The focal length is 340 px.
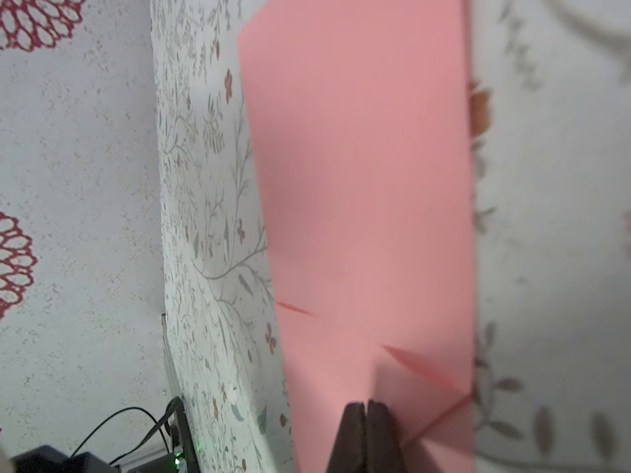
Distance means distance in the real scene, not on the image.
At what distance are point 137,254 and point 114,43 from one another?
31.8cm

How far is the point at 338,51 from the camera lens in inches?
3.81

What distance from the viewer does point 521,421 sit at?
0.191 feet

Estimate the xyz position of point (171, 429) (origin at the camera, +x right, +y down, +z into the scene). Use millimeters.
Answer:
(-189, 245, 504)

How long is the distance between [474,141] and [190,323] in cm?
39.6

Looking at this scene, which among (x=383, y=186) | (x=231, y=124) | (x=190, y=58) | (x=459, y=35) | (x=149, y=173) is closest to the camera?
(x=459, y=35)

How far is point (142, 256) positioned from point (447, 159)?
2.244 feet

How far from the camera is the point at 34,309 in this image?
24.46 inches

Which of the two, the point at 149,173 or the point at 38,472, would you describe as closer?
the point at 38,472

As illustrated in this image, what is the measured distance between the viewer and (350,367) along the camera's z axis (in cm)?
10.9

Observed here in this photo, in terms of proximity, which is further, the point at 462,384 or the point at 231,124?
the point at 231,124

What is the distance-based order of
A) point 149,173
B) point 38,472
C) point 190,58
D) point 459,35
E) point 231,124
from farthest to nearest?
point 149,173, point 190,58, point 231,124, point 38,472, point 459,35

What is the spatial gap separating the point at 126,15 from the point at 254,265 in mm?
549

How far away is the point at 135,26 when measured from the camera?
0.566m

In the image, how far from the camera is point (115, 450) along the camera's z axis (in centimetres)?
74.8

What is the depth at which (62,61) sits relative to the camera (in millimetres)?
545

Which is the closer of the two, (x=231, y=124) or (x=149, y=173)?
(x=231, y=124)

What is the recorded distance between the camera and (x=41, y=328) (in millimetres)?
633

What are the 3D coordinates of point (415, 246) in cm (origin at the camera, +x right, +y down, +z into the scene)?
(2.4, 0.2, 7.8)

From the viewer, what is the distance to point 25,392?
2.133ft

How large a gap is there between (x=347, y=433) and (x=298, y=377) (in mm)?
69

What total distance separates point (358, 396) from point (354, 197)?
58 mm

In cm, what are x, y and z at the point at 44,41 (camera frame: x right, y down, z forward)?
(-36.7, -25.4, 53.2)
